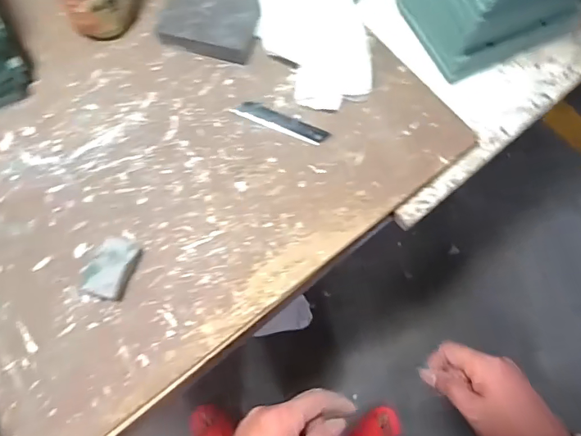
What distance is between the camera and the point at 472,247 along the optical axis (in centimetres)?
135.8

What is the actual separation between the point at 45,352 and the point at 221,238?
18.8cm

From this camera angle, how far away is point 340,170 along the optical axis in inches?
18.59

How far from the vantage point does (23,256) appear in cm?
44.0

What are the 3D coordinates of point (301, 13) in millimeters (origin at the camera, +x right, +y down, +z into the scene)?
(12, -223, 493)

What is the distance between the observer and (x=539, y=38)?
1.708ft

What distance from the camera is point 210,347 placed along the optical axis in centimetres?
42.2

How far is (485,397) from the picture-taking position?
16.18 inches

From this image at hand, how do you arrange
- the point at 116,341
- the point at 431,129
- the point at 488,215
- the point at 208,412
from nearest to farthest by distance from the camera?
the point at 116,341
the point at 431,129
the point at 208,412
the point at 488,215

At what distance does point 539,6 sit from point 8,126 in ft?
1.846

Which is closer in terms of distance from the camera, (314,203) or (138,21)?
(314,203)

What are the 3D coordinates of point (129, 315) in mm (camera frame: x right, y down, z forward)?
(-149, 89, 431)

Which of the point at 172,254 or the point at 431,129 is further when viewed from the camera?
the point at 431,129

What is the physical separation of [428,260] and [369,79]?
969mm

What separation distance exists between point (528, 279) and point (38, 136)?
4.212 ft

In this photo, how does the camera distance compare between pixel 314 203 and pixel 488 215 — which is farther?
pixel 488 215

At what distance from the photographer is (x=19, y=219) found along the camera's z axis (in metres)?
0.450

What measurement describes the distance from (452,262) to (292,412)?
1.101m

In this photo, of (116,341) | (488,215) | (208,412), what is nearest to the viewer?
(116,341)

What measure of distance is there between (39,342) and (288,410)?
0.767 feet

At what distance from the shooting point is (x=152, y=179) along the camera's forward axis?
464 mm

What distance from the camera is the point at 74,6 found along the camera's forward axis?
1.488 ft

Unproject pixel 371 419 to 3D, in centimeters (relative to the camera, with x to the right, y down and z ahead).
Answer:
(20.2, 50.3, 122.8)
